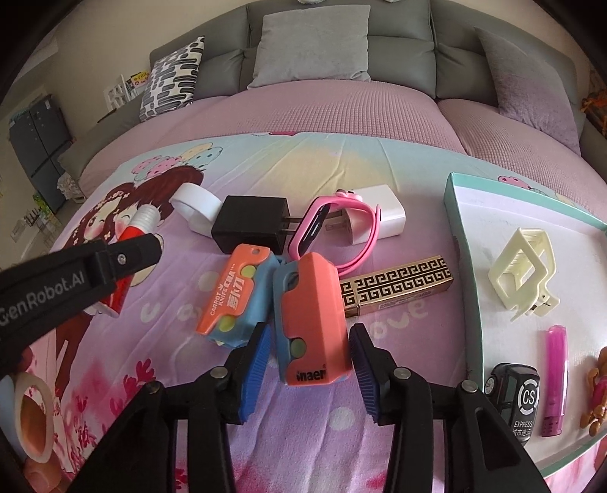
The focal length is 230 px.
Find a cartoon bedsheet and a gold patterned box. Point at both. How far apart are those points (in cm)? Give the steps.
Cartoon bedsheet: at (315, 161), depth ~ 23.8 cm
Gold patterned box: at (367, 293), depth ~ 13.2 cm
Offset across the image ~ 13.4 cm
Depth offset = 23.8 - 13.2 = 10.6 cm
Distance = sqrt(offset across the image**2 + depth offset**2) = sqrt(13.4**2 + 10.6**2) = 17.1 cm
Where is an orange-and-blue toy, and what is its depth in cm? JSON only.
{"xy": [241, 298], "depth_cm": 13.6}
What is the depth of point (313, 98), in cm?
41.7
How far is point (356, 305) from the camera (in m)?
0.129
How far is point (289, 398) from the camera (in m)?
0.115
